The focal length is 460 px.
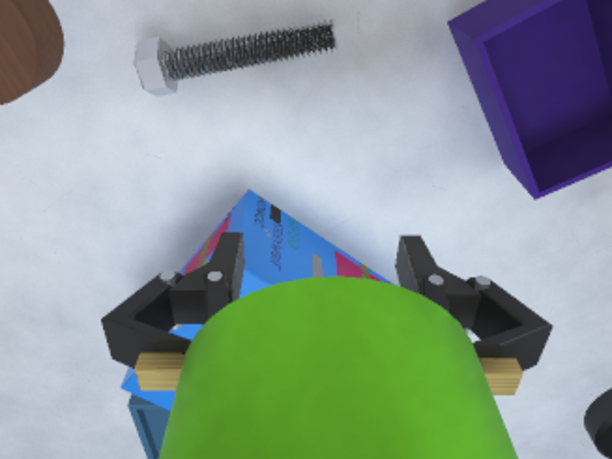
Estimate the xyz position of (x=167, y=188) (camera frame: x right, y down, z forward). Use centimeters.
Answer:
(-8.5, -2.6, 27.8)

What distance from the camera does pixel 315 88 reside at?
24.4 centimetres

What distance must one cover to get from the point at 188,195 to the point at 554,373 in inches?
12.34

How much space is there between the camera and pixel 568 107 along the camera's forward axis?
248 millimetres

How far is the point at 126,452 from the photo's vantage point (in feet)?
1.424

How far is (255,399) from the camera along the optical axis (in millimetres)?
85

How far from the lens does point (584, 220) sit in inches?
11.58

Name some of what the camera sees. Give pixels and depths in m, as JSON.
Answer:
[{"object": "tray", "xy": [566, 70], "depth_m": 0.236}, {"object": "bolt", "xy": [223, 55], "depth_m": 0.215}]

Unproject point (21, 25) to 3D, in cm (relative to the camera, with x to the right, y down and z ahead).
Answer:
(-12.8, -9.2, 19.7)

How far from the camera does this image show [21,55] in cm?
20.4

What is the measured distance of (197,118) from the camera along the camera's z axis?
0.829ft

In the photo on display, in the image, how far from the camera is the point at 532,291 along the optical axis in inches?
12.91
